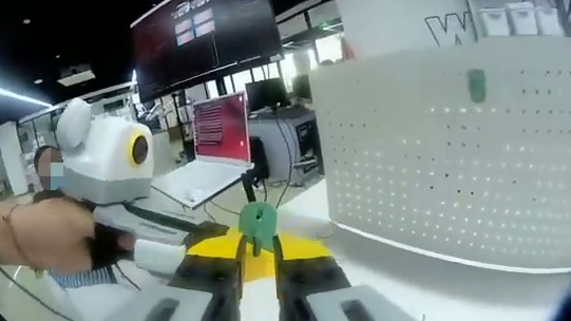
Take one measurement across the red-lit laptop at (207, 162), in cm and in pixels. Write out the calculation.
Actual size ≈ 38.6 cm
Edge pixels: (186, 205), (244, 94)
Size in pixels = √((244 - 186)² + (205 - 94)²) = 125 px
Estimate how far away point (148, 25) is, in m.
0.726
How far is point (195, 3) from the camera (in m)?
0.632
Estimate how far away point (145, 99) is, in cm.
81.5
